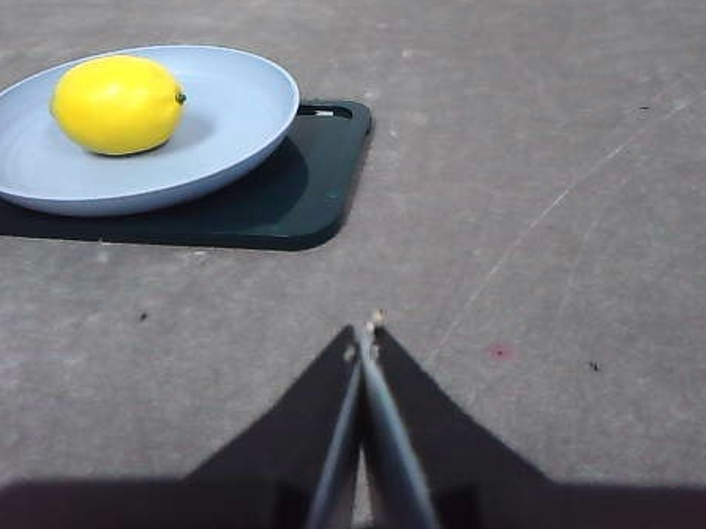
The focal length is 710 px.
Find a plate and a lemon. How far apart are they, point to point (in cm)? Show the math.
Plate: pixel (225, 131), depth: about 45.1 cm
Lemon: pixel (117, 105), depth: about 39.8 cm
Gap in the image plane: about 5.0 cm
Depth gap = 45.1 - 39.8 = 5.3 cm
Straight-line distance = sqrt(gap in the image plane^2 + depth gap^2) = sqrt(5.0^2 + 5.3^2) = 7.3 cm
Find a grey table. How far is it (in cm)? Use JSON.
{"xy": [604, 176], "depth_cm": 40.8}
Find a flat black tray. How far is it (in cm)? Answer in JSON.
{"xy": [304, 185], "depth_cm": 40.4}
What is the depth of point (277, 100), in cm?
45.2
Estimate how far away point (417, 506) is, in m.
0.081
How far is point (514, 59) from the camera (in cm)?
55.7
